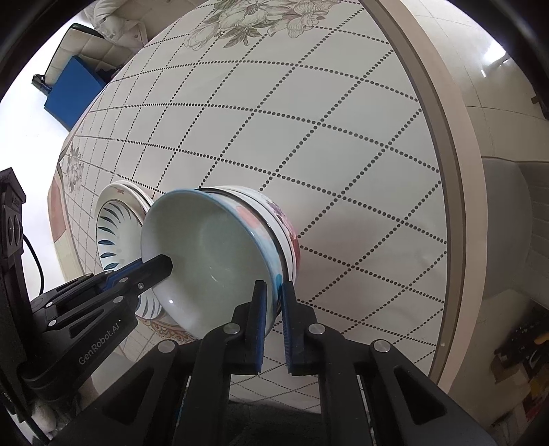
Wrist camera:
### Depth reading at the spot at pixel (110, 276)?
[1] 124 mm [2] 383 mm [3] 218 mm [4] 675 mm
[1] 124 mm

### What's the distance from my viewpoint to the spot at pixel (393, 99)?
[1] 418 mm [2] 129 mm [3] 72 mm [4] 233 mm
[2] 129 mm

### Looking at this photo, is the spot at pixel (128, 185) farther from the camera than the spot at pixel (199, 351)?
[1] Yes [2] No
[1] Yes

### how far away is the spot at pixel (315, 362) from the camera in this shot
[1] 158 mm [2] 101 mm [3] 65 mm
[3] 65 mm

### How far does the spot at pixel (307, 232) lie from the point of view of this shot?
[1] 468 mm [2] 116 mm [3] 294 mm [4] 185 mm
[4] 185 mm

### Camera-to-spot at pixel (338, 150) range?
[1] 436 mm [2] 263 mm [3] 158 mm [4] 724 mm
[3] 158 mm

